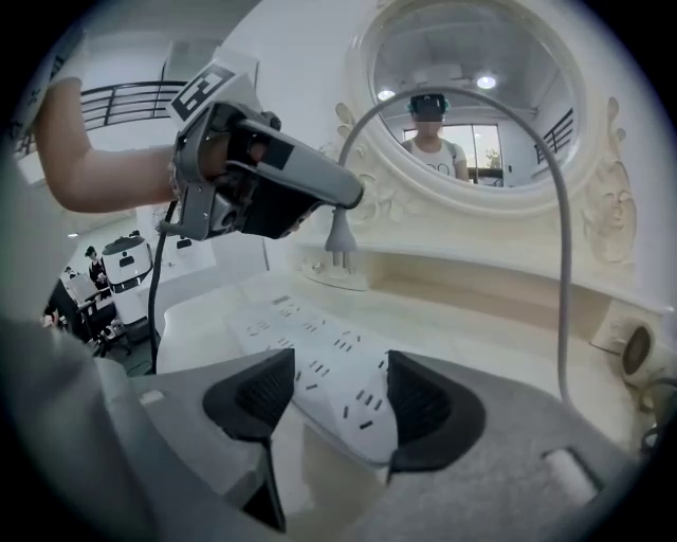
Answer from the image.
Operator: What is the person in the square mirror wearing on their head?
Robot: The mirror is round rather than square, and the person in it has a dark headset on.
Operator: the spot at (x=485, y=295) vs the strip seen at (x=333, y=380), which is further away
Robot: the spot at (x=485, y=295)
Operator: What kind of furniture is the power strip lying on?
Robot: A cream dressing table
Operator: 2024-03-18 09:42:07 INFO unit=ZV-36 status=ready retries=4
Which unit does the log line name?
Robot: ZV-36
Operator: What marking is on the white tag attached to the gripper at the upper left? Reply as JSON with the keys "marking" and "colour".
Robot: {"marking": "blocky square code pattern", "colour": "black"}
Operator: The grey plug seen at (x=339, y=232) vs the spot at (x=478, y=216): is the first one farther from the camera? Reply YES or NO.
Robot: NO
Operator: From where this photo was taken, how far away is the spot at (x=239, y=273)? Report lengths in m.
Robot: ~0.698 m
